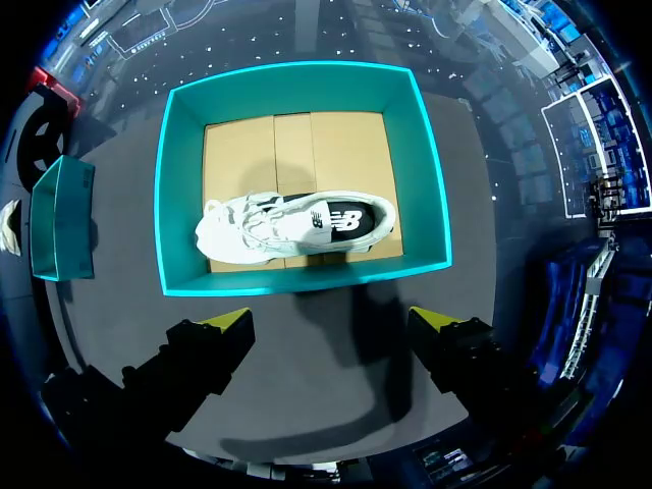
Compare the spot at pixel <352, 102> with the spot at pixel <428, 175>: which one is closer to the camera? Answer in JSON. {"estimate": "spot at pixel <428, 175>"}
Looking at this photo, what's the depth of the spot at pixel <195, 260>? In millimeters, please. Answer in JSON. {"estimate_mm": 298}
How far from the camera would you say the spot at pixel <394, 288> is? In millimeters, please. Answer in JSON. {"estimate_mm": 381}
